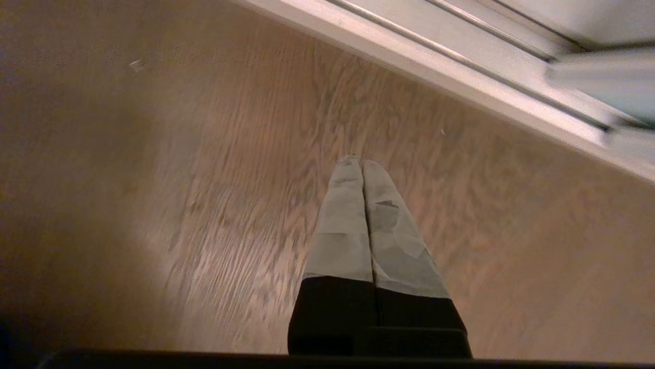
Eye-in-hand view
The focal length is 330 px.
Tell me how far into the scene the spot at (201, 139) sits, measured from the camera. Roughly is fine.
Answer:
Maybe 17 inches.
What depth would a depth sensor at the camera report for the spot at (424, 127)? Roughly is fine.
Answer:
I'd estimate 19 inches.
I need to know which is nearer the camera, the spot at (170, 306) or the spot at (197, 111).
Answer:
Closer: the spot at (197, 111)
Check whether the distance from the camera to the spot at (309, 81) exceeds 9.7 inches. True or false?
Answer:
True.
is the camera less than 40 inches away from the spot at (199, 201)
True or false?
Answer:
True.
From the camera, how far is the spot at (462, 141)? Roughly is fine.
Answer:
19 inches or so.
